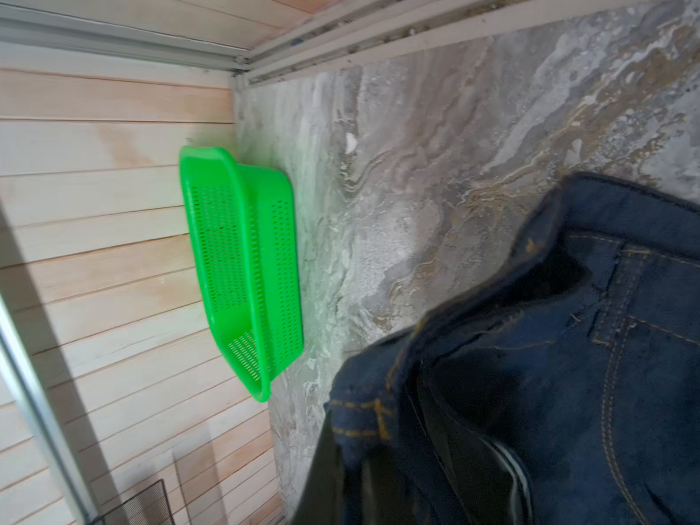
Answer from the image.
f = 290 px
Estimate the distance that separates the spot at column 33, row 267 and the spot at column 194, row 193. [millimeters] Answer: 249 millimeters.
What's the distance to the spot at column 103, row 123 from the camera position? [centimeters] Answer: 44.8 centimeters.
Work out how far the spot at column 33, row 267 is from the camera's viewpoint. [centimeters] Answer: 44.0 centimeters.
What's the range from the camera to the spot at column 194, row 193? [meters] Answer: 0.528 meters.
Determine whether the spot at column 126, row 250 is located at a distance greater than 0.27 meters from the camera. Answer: Yep.
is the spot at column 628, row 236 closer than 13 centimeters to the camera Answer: Nope.
